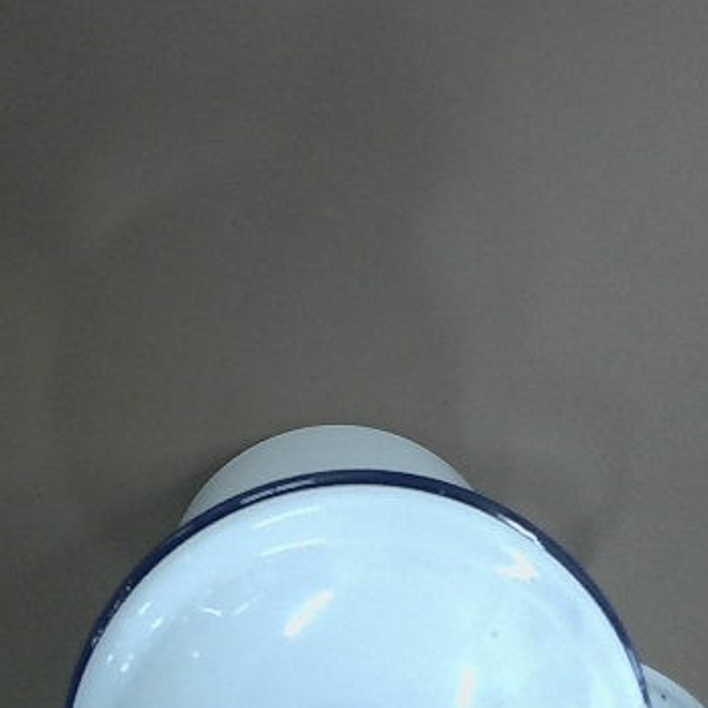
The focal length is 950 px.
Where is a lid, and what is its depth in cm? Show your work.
Position in the image: (379, 672)
Opposite edges: (94, 633), (623, 633)
Size in pixels = 623 − 94 = 529 px
True size ≈ 10.0 cm
Distance = focal length × true size ÷ size in pixels = 950 × 10.0 ÷ 529 = 18.0 cm
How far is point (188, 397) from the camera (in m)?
0.27
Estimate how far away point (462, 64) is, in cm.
26.5
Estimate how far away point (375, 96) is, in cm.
26.4
